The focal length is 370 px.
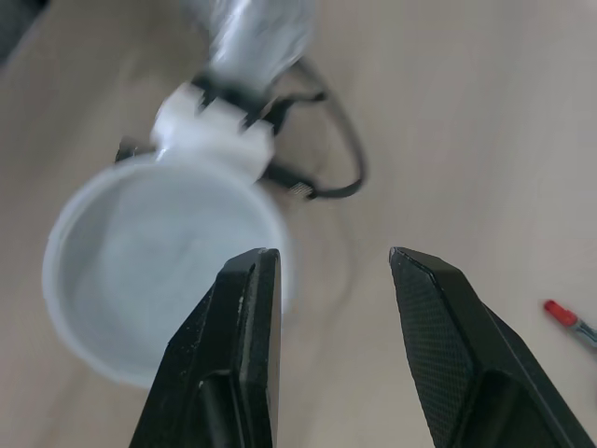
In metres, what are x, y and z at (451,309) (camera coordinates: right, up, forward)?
(0.028, -0.016, 0.067)

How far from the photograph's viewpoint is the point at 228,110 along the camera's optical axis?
0.173m

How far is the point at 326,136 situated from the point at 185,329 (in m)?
0.249

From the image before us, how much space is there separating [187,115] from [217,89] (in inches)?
1.09

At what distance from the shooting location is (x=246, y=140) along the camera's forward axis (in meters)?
0.165

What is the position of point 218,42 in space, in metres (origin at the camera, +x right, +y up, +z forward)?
(-0.041, 0.093, 0.186)

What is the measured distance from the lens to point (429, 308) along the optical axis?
0.075 m

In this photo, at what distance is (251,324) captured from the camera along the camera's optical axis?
0.212ft

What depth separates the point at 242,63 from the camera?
18.8 centimetres

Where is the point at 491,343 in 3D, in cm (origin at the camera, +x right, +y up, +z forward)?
(3.3, -2.0, 6.2)

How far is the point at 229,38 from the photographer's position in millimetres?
184

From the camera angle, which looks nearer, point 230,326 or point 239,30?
point 230,326

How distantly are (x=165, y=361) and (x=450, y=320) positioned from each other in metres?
0.050

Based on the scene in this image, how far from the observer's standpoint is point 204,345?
61 millimetres

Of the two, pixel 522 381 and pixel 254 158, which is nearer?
pixel 522 381

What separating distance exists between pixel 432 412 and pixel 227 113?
146 mm

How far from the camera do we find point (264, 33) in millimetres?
189

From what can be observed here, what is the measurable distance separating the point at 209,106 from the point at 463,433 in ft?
0.507

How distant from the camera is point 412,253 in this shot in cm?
9.3

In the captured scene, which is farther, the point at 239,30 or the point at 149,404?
the point at 239,30
